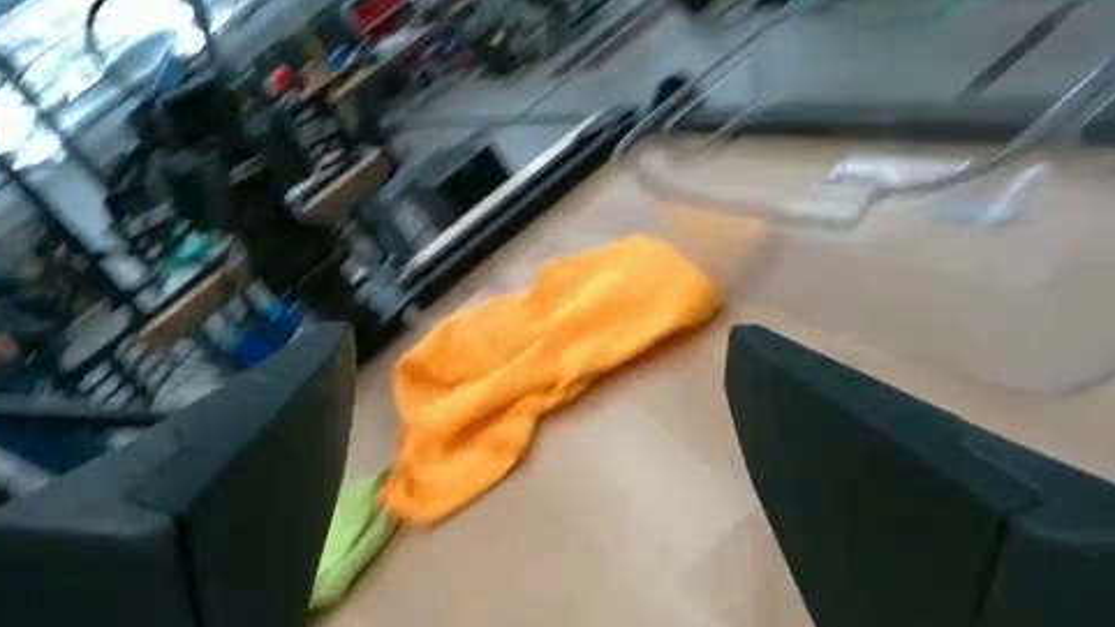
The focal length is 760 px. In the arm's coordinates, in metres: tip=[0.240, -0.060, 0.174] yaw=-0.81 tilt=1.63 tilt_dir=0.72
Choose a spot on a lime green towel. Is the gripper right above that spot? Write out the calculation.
Lime green towel: pixel (362, 528)
Going straight down, the gripper lands: below the picture
Error right in the picture ≈ -0.222 m
Error up in the picture ≈ 0.292 m
Picture right, in the arm's axes = (cos(yaw), sin(yaw)) = (cos(-0.81), sin(-0.81)) = (0.689, -0.724)
Picture up, in the arm's axes = (-sin(yaw), cos(yaw)) = (0.724, 0.689)
Move = error right * picture right + error up * picture up = -0.222 * (0.689, -0.724) + 0.292 * (0.724, 0.689) = (0.058, 0.362) m
Target = tip + move = (0.240, -0.060) + (0.058, 0.362) = (0.298, 0.302) m
Length of the move = sqrt(0.058^2 + 0.362^2) = 0.367 m
Lined up (within 0.02 m)? 0.367 >= 0.02, so no
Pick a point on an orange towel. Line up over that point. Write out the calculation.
Orange towel: pixel (526, 345)
Going straight down, the gripper lands: below the picture
Error right in the picture ≈ -0.086 m
Error up in the picture ≈ 0.364 m
Picture right, in the arm's axes = (cos(yaw), sin(yaw)) = (cos(-0.81), sin(-0.81)) = (0.689, -0.724)
Picture up, in the arm's axes = (-sin(yaw), cos(yaw)) = (0.724, 0.689)
Move = error right * picture right + error up * picture up = -0.086 * (0.689, -0.724) + 0.364 * (0.724, 0.689) = (0.204, 0.313) m
Target = tip + move = (0.240, -0.060) + (0.204, 0.313) = (0.444, 0.253) m
Length of the move = sqrt(0.204^2 + 0.313^2) = 0.374 m
Lined up before moving (within 0.02 m)? 0.374 >= 0.02, so no
